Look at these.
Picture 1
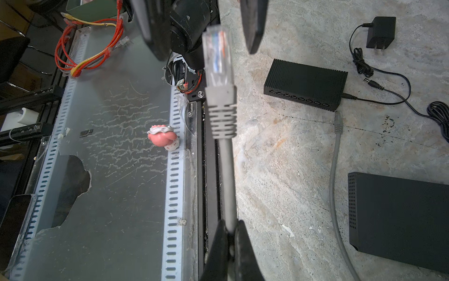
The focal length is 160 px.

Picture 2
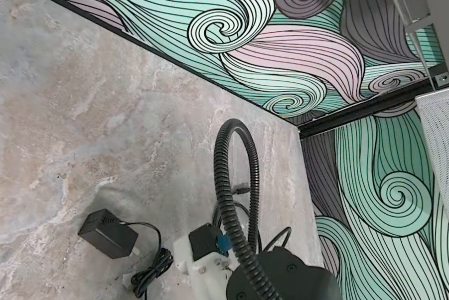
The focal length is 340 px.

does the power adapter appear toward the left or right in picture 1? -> Right.
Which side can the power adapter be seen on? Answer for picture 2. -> Left.
